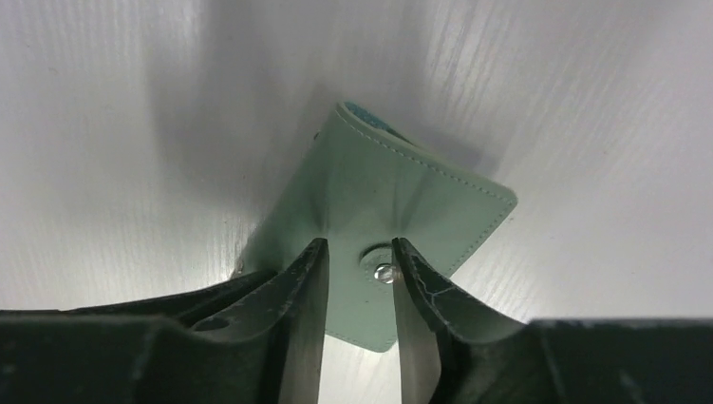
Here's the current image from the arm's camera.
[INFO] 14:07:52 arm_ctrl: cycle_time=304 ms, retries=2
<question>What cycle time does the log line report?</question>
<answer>304 ms</answer>
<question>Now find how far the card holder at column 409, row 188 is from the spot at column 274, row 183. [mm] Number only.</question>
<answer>57</answer>
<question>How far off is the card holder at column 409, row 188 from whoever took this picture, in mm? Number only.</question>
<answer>145</answer>
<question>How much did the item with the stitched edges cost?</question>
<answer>I can't tell its price from a photo.</answer>
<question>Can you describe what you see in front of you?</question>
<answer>A pale green, wallet-like item with stitched edges and a round metal snap lies on a light, whitish surface. My two dark gripper fingers reach in from the bottom of the view, and soft shadows fall across the surface.</answer>
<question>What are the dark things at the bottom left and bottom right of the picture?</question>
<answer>My gripper's fingers.</answer>
